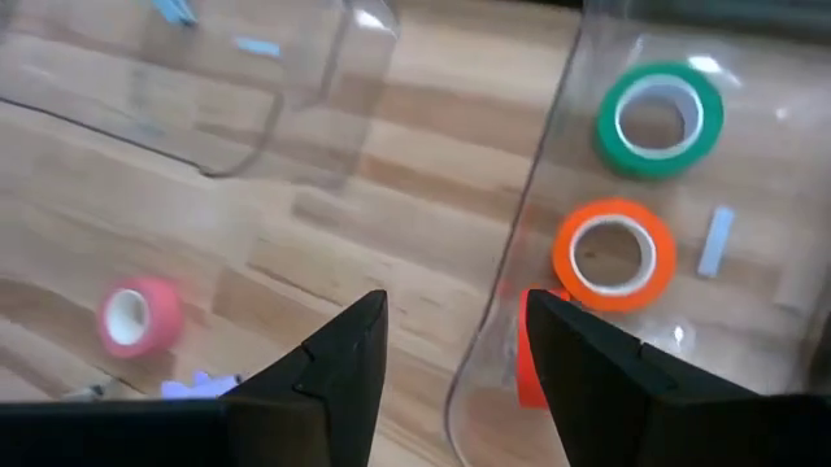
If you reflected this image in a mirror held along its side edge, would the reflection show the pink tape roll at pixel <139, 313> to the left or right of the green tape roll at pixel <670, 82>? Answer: right
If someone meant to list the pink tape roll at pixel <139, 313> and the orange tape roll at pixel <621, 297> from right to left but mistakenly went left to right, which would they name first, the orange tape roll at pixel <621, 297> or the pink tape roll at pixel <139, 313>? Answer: the pink tape roll
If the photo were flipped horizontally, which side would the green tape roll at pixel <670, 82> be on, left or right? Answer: left
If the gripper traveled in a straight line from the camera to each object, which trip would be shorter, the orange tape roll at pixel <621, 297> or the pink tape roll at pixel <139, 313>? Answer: the orange tape roll
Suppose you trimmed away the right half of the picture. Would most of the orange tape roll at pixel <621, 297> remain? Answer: no
